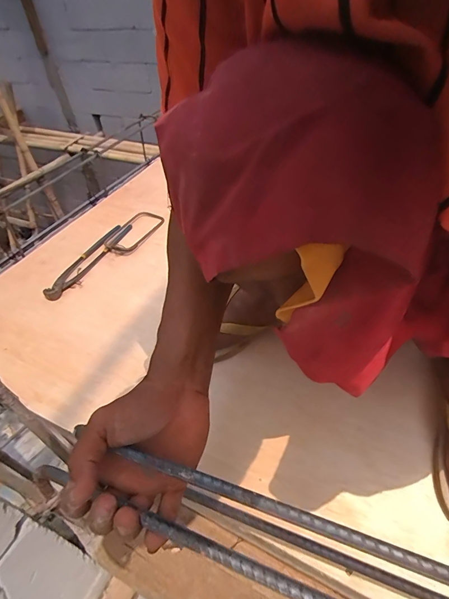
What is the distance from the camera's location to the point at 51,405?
0.453m

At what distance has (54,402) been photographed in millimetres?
457

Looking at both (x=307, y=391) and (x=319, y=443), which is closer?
(x=319, y=443)

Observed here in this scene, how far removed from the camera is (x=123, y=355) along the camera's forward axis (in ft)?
1.689

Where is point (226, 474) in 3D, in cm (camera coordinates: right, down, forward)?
(0.2, 20.2, 38.6)

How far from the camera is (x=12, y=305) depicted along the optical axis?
601 millimetres

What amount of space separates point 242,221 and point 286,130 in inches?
1.36

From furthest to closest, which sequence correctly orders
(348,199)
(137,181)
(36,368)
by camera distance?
(137,181)
(36,368)
(348,199)

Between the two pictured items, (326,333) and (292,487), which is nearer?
(326,333)

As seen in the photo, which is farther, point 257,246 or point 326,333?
point 326,333

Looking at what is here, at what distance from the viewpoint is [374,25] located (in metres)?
0.114

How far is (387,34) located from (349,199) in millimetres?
66

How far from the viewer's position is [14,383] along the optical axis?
19.14 inches

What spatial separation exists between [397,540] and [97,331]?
479mm

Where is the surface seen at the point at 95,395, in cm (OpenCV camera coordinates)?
(-17.9, 13.3, 46.4)

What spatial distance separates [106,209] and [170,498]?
73.1 centimetres

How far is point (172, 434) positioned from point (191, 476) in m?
0.034

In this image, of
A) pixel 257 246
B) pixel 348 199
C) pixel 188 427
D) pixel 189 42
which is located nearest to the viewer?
pixel 348 199

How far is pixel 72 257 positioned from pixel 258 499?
613 millimetres

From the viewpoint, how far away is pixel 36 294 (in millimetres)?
611

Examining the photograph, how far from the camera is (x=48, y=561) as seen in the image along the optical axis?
314mm

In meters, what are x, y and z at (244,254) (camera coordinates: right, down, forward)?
(0.008, -0.017, 0.128)

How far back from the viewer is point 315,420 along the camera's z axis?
0.428 meters
